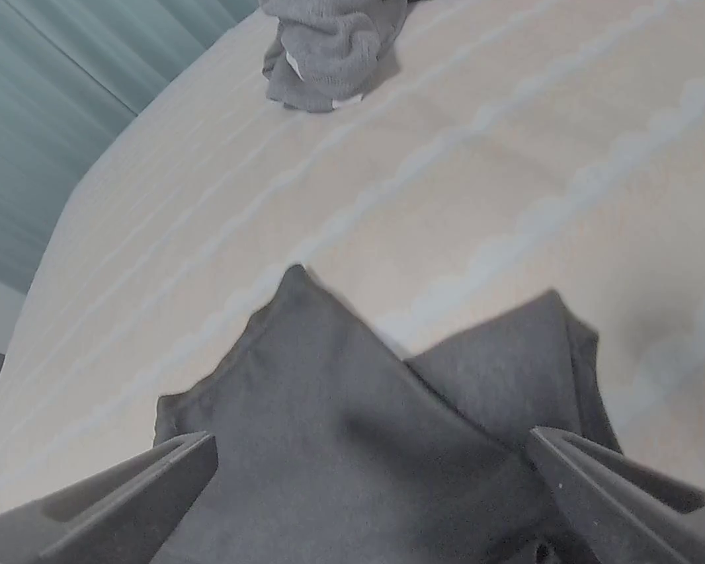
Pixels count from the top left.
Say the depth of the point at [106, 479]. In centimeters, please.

5.6

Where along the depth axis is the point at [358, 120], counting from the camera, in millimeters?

240

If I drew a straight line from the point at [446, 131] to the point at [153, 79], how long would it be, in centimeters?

152.9

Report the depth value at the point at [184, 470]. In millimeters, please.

73

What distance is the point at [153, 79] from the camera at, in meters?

1.182

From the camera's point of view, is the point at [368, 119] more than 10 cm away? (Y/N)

Y

